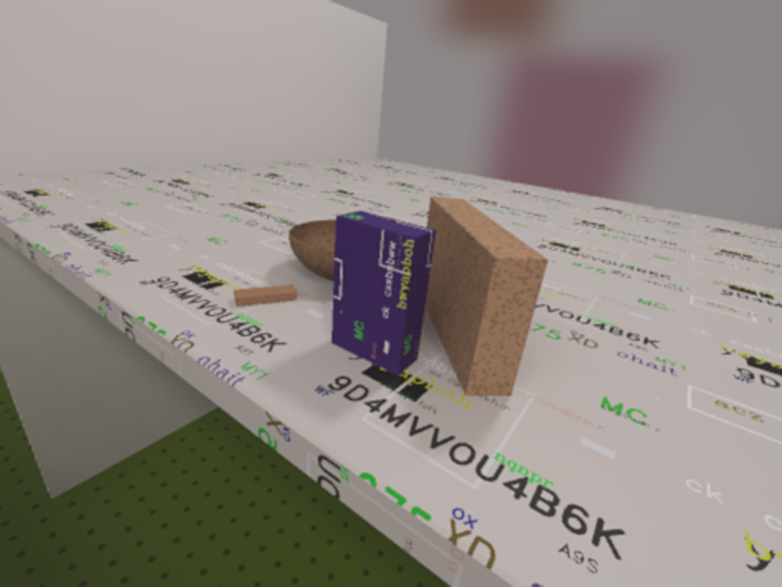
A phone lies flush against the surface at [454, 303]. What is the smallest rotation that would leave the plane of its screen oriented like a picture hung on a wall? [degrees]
0
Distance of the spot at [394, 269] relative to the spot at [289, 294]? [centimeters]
14.3
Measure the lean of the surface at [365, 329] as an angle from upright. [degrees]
0
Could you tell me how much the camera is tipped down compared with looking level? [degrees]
24
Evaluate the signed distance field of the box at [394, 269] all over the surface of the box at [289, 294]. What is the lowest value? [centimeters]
7.1
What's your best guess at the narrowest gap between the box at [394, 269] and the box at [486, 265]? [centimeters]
2.4
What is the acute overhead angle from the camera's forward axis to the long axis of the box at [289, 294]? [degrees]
62
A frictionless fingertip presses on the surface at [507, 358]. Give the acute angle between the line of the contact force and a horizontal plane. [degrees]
0
